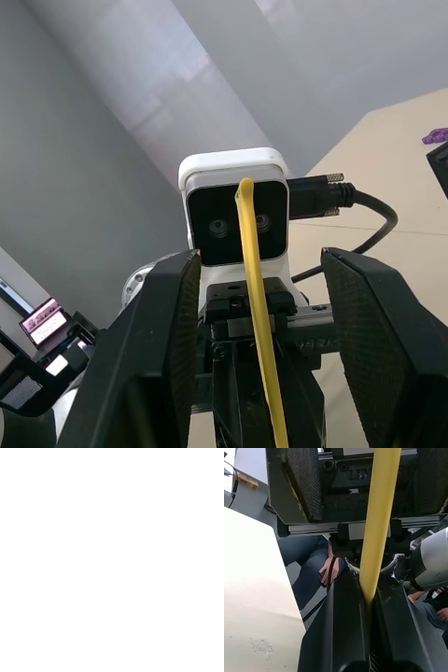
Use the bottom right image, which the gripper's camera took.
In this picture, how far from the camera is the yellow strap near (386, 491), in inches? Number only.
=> 2.5
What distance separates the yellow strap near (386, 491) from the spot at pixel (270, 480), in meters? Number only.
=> 0.030
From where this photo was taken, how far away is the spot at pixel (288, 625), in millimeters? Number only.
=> 387
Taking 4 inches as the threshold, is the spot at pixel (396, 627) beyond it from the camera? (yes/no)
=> no
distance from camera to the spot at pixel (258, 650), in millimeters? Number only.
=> 311
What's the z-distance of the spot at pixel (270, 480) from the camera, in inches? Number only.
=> 2.8
